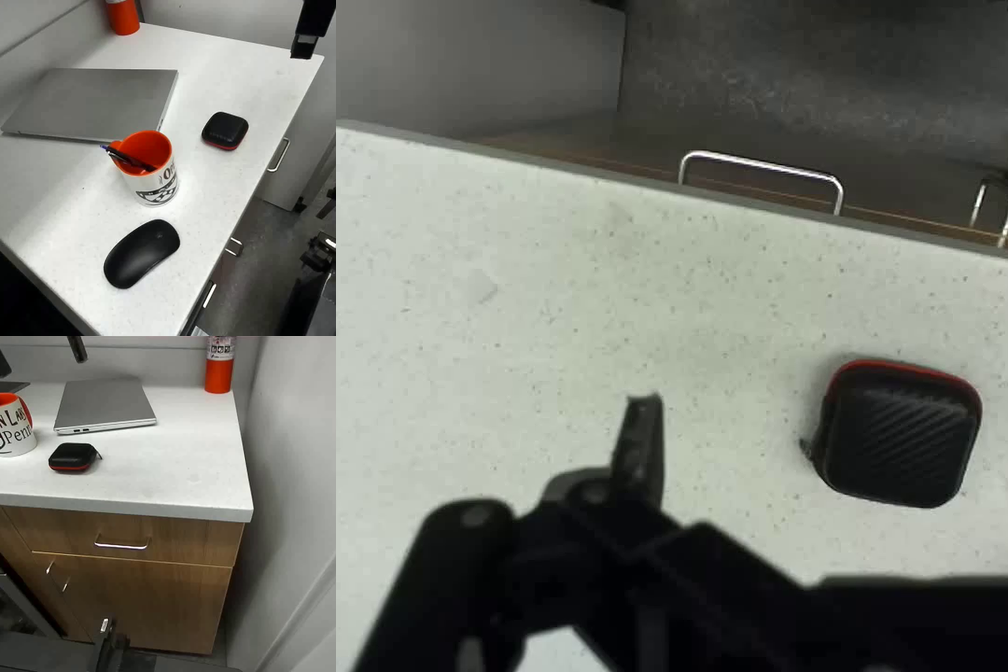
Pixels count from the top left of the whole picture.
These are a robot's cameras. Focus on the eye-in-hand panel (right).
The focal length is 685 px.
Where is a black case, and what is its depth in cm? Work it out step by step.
Location: (898, 440)
Edge pixels: (820, 413), (971, 454)
Apparent size = √((971 - 820)² + (454 - 413)²) = 156 px
True size ≈ 7.6 cm
Depth = focal length · true size / apparent size = 685 · 7.6 / 156 = 33.4 cm
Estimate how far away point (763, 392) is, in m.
0.366
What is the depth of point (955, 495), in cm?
36.9
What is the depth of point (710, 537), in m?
0.096
